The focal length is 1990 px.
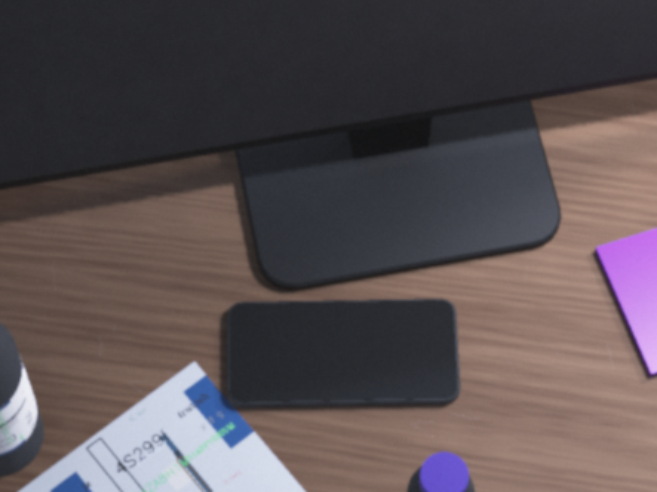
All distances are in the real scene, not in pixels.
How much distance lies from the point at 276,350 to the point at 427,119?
195 millimetres

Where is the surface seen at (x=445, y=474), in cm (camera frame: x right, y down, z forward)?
(7.2, 14.1, 122.5)

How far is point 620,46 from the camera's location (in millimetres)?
1339

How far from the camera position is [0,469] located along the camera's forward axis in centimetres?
132.6

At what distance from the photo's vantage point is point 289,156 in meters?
1.434

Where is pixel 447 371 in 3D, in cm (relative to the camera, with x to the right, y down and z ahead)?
(8.2, 8.6, 136.6)

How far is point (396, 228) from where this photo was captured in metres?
1.410

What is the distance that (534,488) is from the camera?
4.395 ft

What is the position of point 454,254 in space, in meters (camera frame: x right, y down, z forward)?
(0.089, 0.006, 1.402)

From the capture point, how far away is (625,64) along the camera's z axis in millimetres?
1363

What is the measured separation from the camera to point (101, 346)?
1.380 metres

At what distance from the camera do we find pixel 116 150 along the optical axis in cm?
133.1

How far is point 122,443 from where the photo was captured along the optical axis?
1350mm
